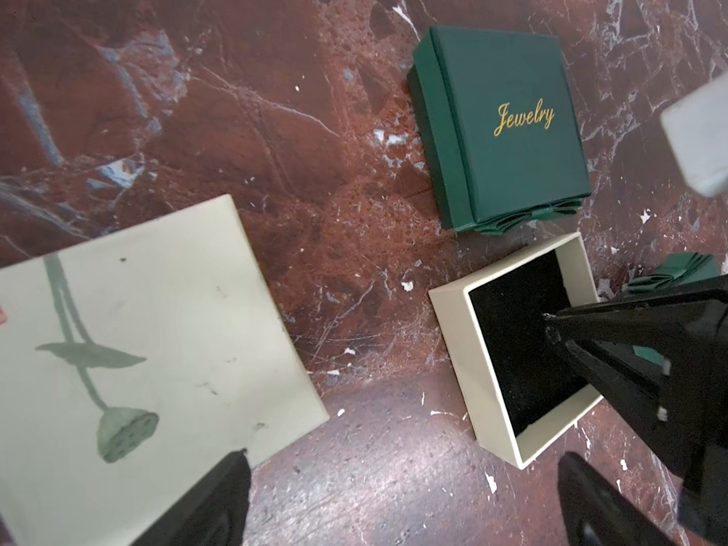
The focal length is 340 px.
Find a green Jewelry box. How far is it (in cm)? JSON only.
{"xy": [488, 81], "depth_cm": 16.2}
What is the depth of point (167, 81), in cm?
13.5
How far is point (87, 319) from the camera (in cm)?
10.2
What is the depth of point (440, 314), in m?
0.178
